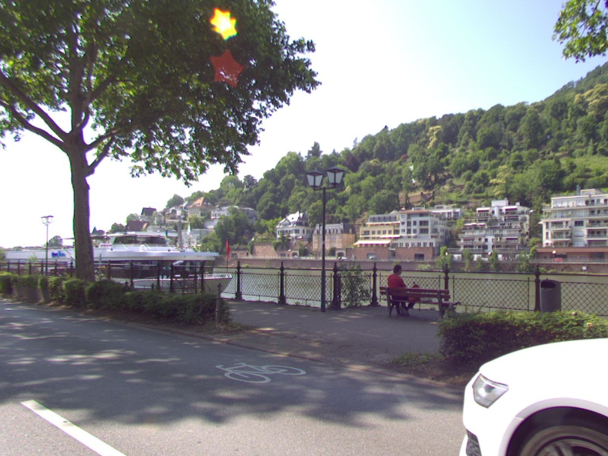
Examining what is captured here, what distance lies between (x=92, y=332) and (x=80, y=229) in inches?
420

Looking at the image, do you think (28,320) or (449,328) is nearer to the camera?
(449,328)

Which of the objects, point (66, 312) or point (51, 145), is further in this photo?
point (51, 145)

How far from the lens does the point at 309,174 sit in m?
13.6

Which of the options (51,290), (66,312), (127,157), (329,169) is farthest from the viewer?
(127,157)

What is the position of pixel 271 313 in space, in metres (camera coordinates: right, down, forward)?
(-0.84, 2.24, 13.29)

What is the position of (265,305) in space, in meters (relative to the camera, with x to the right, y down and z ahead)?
(-1.18, 2.38, 15.60)

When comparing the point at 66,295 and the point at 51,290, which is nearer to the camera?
the point at 66,295

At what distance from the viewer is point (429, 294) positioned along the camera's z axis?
1122 cm

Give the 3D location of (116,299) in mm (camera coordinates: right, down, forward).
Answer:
(-4926, 1858, 13579)

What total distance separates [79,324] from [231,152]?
14.0m

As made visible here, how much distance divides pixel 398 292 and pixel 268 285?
5200 mm

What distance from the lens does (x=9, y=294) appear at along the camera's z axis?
21.8m

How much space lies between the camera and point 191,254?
4445cm

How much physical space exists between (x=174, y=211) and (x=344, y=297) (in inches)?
1373

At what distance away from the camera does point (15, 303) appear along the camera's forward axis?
63.2 ft

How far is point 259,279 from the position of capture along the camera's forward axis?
16.0 metres

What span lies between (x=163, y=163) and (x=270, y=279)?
55.2ft

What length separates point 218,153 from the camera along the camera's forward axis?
24.1m

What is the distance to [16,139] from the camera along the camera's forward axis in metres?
25.9

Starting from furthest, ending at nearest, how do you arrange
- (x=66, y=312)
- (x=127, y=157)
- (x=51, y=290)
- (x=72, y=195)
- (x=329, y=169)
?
(x=127, y=157)
(x=72, y=195)
(x=51, y=290)
(x=66, y=312)
(x=329, y=169)

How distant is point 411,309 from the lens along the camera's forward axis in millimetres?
12085

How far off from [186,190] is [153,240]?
2782 cm
